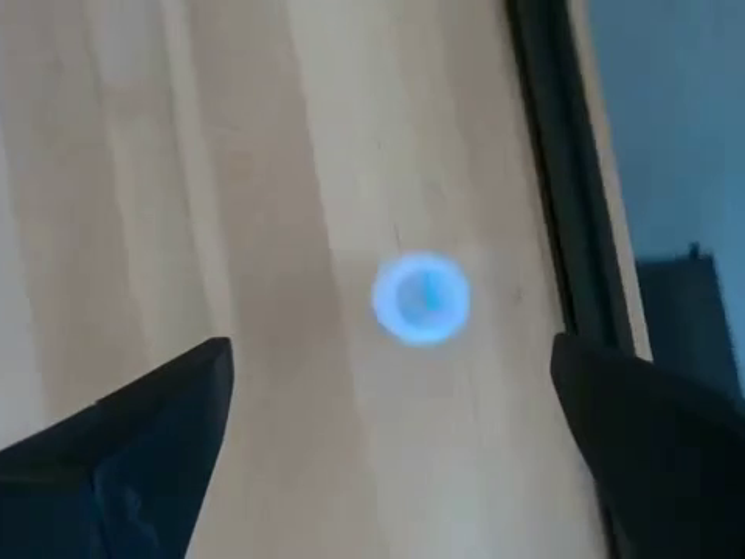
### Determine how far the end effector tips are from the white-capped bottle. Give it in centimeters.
6.3

